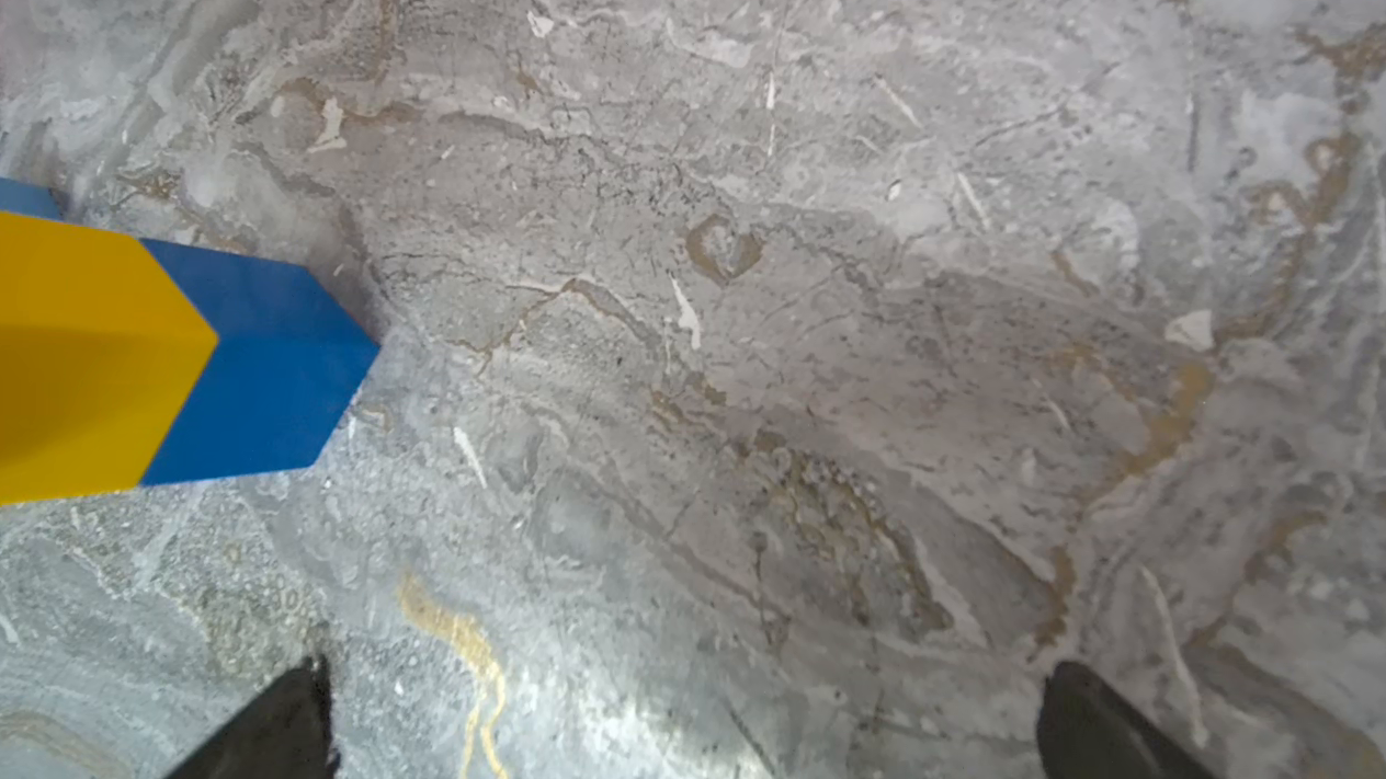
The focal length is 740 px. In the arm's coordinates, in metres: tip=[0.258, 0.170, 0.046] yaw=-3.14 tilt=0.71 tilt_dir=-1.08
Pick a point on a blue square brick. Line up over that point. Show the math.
Blue square brick: at (295, 353)
Where the gripper would land: (773, 634)
Error right in the picture ≈ -0.092 m
Error up in the picture ≈ 0.047 m
Picture right, in the arm's axes = (cos(yaw), sin(yaw)) = (cos(-3.14), sin(-3.14)) = (-1.000, -0.002)
Picture up, in the arm's axes = (-sin(yaw), cos(yaw)) = (0.002, -1.000)
Move = error right · picture right + error up · picture up = -0.092 · (-1.000, -0.002) + 0.047 · (0.002, -1.000) = (0.092, -0.047) m
New position = tip + move = (0.258, 0.170) + (0.092, -0.047) = (0.350, 0.123) m
Distance to move = √(0.092² + (-0.047)²) = 0.103 m
Lined up to begin with (within 0.02 m)? 0.103 ≥ 0.02, so no
